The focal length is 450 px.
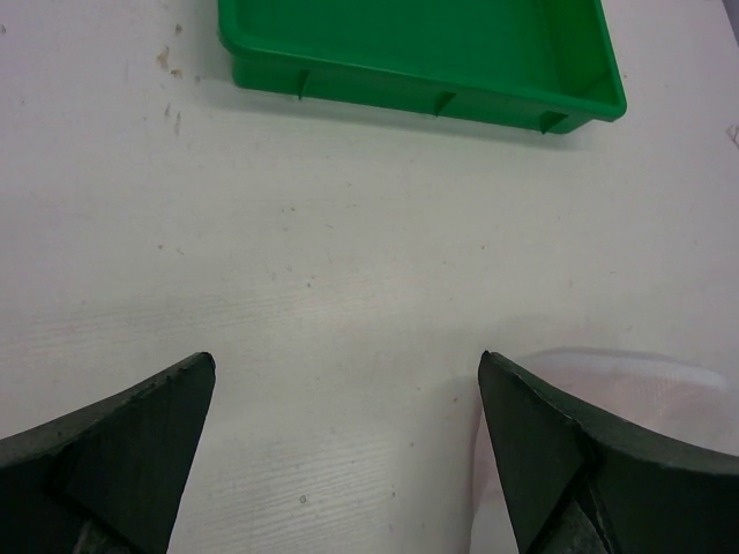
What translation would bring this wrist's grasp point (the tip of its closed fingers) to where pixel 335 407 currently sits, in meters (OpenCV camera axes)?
(-0.021, 0.065, 0.167)

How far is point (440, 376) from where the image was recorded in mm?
353

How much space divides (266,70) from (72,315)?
206 mm

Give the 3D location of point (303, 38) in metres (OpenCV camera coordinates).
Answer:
(-0.061, -0.201, 0.371)

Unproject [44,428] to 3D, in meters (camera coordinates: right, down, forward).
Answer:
(-0.063, 0.028, 0.084)

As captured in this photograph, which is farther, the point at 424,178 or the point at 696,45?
the point at 696,45

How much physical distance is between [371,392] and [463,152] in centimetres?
23.3

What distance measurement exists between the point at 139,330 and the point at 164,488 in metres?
0.197

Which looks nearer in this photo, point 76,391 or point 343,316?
point 76,391

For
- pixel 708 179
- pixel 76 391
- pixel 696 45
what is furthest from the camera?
pixel 696 45

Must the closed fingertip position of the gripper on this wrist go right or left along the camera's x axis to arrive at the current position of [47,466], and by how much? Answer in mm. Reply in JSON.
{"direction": "left", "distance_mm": 43}

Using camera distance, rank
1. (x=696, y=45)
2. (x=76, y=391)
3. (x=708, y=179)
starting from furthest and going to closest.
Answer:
(x=696, y=45) > (x=708, y=179) > (x=76, y=391)

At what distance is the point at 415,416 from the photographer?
0.338 m

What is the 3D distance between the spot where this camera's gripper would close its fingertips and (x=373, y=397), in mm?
190

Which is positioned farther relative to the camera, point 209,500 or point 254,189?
point 254,189

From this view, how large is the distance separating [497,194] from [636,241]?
0.603 ft

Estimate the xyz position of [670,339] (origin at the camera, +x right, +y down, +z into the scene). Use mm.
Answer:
(308, 62, 467)

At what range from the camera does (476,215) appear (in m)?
0.403

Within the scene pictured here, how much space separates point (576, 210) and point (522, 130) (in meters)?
0.098

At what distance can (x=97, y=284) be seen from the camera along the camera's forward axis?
27.6 centimetres

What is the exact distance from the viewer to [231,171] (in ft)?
1.064

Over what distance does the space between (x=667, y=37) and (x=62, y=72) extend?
701mm

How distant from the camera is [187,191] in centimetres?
31.0

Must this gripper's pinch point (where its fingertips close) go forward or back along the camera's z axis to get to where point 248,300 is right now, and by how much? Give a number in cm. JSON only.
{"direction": "forward", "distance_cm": 16.1}

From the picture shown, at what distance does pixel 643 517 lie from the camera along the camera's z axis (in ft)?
0.203

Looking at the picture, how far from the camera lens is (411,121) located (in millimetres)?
399

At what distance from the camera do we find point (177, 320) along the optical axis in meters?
0.289
